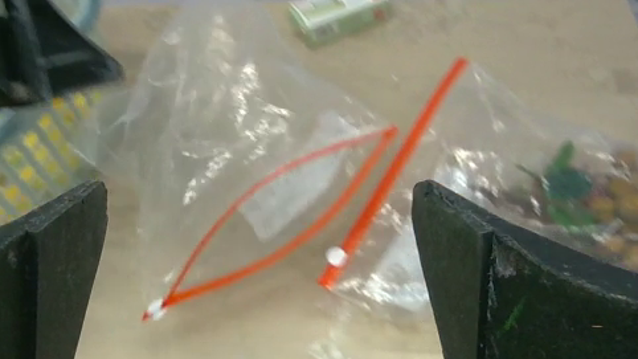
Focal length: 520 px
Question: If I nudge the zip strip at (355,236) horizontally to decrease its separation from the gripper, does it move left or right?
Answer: left

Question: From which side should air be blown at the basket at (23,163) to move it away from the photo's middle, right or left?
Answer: right

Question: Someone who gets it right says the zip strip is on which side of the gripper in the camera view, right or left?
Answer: right

